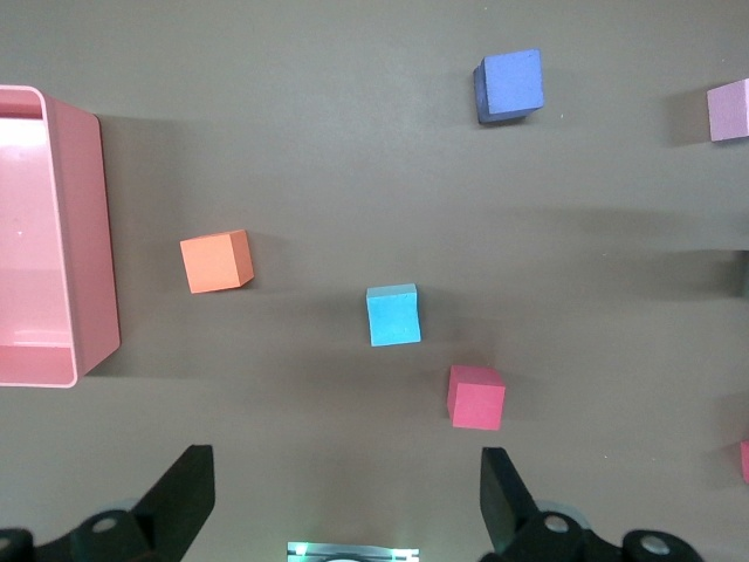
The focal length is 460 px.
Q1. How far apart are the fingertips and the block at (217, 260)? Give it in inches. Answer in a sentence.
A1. Measured at the fingertips, my distance to the block at (217, 260) is 16.1 inches.

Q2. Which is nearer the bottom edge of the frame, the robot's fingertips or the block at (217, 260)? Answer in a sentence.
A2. The robot's fingertips are closer to the bottom edge than the block at (217, 260).

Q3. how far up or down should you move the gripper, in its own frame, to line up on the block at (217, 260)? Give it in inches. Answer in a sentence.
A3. The up/down offset of the block at (217, 260) from the tool axis, in the gripper's own frame, is 2.4 inches up.

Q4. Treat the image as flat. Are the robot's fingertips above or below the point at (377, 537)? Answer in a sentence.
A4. The robot's fingertips appear above the point at (377, 537) in the image.

